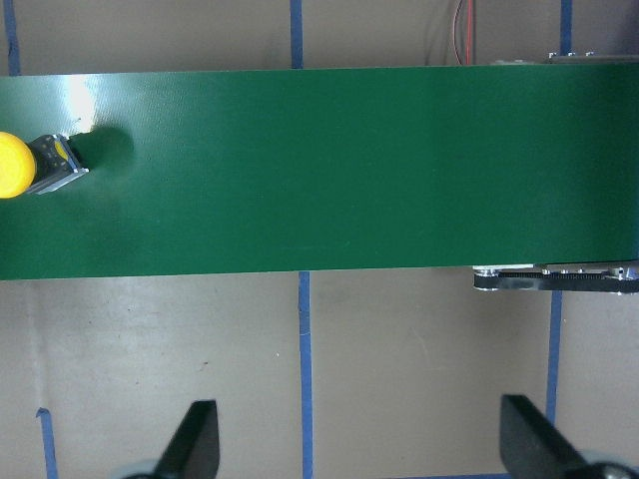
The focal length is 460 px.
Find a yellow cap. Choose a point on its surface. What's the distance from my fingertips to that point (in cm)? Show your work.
Where the fingertips would meet: pixel (355, 406), depth ≈ 16.0 cm
Yellow cap: pixel (16, 157), depth ≈ 28.5 cm
Forward = object depth − fingertip depth = 28.5 − 16.0 = 12.5 cm
Right of the fingertips ≈ -20.0 cm
Down from the fingertips ≈ -10.8 cm
Total distance = √(forward² + right² + down²) = √(12.5² + (-20.0)² + (-10.8)²) = 25.9 cm
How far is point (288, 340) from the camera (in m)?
0.434
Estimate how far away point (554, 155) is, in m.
0.346
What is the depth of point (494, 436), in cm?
45.4
